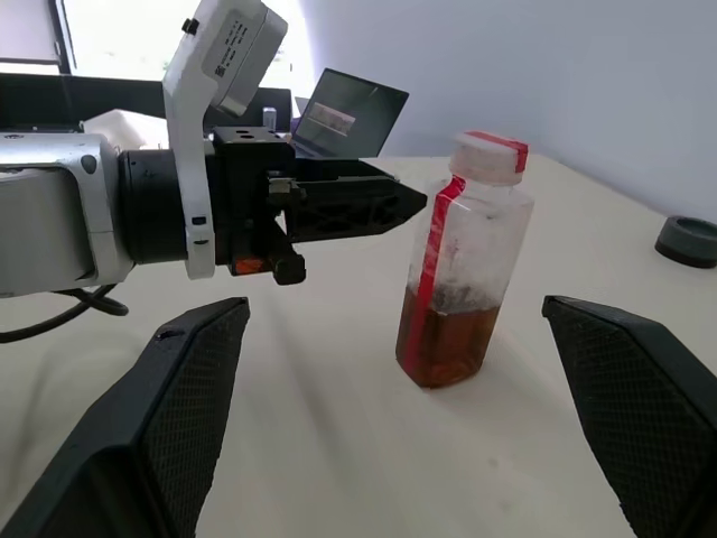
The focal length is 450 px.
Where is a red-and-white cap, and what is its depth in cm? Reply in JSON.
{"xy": [491, 159], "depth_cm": 21.6}
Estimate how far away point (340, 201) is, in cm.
20.3
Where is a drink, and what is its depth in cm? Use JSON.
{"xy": [454, 341], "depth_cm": 27.1}
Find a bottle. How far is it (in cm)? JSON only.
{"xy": [474, 224], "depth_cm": 22.8}
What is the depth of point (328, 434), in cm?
24.9
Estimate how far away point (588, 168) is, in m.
0.718
